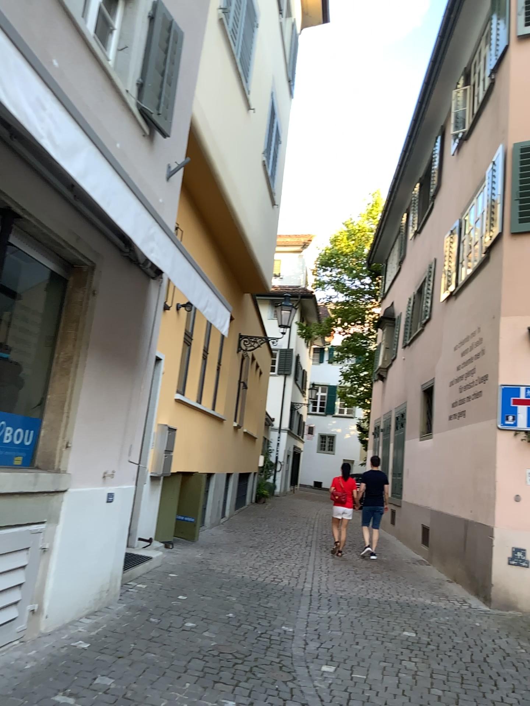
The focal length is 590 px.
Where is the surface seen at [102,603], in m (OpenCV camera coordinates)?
(-1.34, 2.14, 4.85)

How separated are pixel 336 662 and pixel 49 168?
3964mm

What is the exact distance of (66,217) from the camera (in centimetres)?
407

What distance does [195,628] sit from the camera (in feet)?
15.0

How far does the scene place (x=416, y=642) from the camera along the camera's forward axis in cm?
497

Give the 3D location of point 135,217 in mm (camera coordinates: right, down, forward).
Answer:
(-654, -649, 2984)

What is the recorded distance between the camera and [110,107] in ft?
14.2

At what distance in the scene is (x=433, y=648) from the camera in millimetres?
4875

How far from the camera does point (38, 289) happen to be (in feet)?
15.3

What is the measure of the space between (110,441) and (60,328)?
3.56 feet

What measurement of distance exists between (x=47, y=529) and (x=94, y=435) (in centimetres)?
83

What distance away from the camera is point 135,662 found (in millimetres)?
3768

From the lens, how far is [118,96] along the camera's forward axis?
177 inches

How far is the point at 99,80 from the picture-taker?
414cm

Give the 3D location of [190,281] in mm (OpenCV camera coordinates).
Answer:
(-489, -427, 3908)
